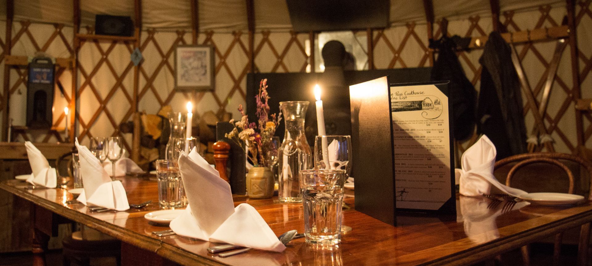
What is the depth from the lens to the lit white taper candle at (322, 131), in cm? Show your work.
Opposite edges: (316, 84), (326, 169)
True size parallel to the image plane ≈ 18.2 cm
Size in pixels = √((326 − 316)² + (169 − 84)²) = 86 px
Focal length ≈ 430 px
Distance from the camera = focal length × true size / size in pixels = 430 × 18.2 / 86 = 91.0 cm
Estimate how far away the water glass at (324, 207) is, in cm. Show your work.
Opposite edges: (321, 169), (321, 244)
True size parallel to the image plane ≈ 10.8 cm
Size in pixels = 244 − 169 = 75 px
Distance from the camera = focal length × true size / size in pixels = 430 × 10.8 / 75 = 61.9 cm
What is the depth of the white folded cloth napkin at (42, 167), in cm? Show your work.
Opposite edges: (30, 142), (32, 184)
True size parallel to the image plane ≈ 14.7 cm
Size in pixels = √((32 − 30)² + (184 − 142)²) = 42 px
Distance from the camera = focal length × true size / size in pixels = 430 × 14.7 / 42 = 150.5 cm
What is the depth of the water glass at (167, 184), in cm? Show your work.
Opposite edges: (167, 159), (171, 209)
True size parallel to the image plane ≈ 11.2 cm
Size in pixels = √((171 − 167)² + (209 − 159)²) = 50 px
Distance from the camera = focal length × true size / size in pixels = 430 × 11.2 / 50 = 96.3 cm
